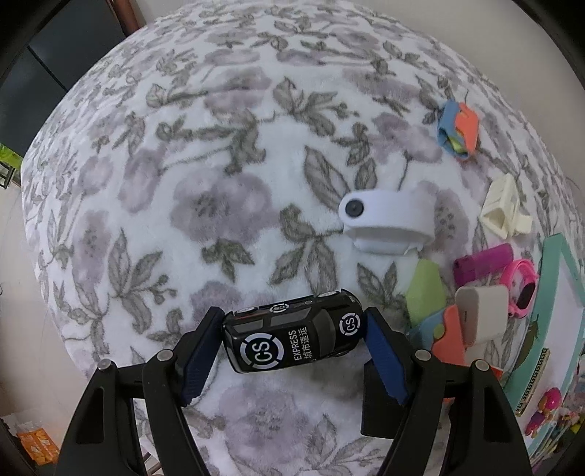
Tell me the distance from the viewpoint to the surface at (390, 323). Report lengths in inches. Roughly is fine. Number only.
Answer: 5
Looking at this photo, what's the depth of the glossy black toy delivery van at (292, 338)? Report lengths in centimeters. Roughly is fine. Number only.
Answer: 10
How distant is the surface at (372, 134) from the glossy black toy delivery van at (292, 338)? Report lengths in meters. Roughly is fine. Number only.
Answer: 0.16
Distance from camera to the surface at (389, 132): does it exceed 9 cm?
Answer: yes
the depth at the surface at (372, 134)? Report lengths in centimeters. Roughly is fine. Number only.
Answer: 15
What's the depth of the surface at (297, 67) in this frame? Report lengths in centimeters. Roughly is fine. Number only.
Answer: 17
